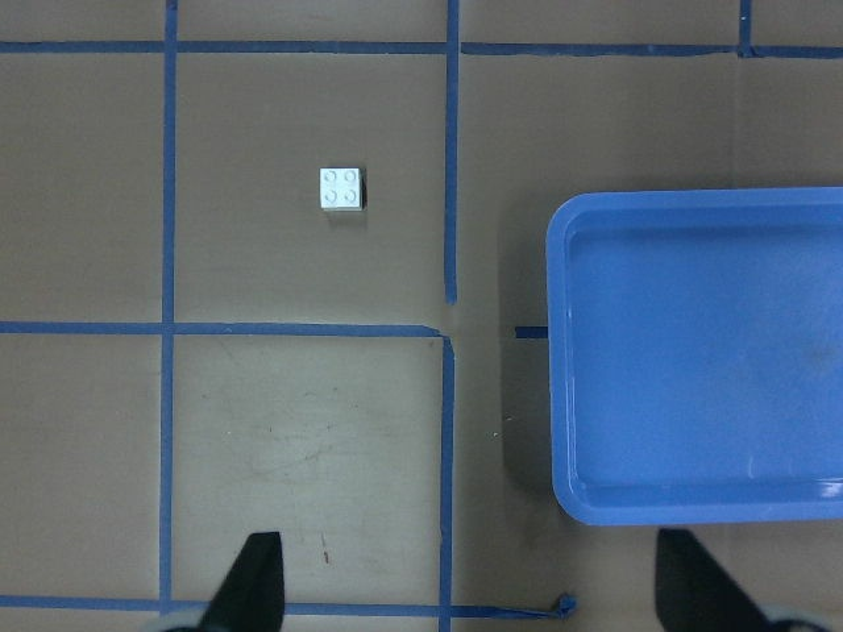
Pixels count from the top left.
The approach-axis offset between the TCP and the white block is 0.362 metres.
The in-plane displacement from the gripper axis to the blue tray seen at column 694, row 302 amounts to 0.213 metres to the right and 0.034 metres up.
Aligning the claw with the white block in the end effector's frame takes 0.083 metres to the left and 0.131 metres up.
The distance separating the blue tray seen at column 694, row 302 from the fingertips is 0.416 metres.
